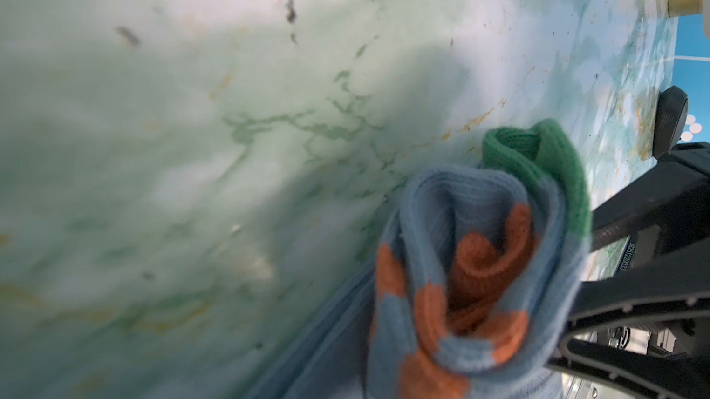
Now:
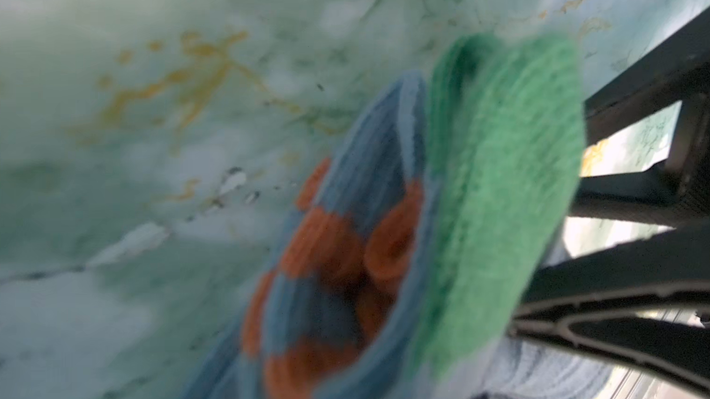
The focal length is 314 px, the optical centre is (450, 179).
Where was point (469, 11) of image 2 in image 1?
[365, 147]
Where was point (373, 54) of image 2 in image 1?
[237, 215]
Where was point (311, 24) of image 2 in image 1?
[135, 200]
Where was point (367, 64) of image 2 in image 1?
[227, 229]
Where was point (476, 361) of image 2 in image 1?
moved
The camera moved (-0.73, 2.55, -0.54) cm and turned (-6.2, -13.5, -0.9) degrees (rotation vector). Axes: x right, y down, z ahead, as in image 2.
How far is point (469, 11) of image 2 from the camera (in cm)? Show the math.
Same point in image 1: (365, 147)
Lens distortion: small, but non-square pixels can throw off triangulation
Depth ≈ 8.3 cm
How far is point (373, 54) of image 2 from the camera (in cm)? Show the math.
Same point in image 1: (237, 215)
Lens distortion: small, but non-square pixels can throw off triangulation
Depth ≈ 7.0 cm
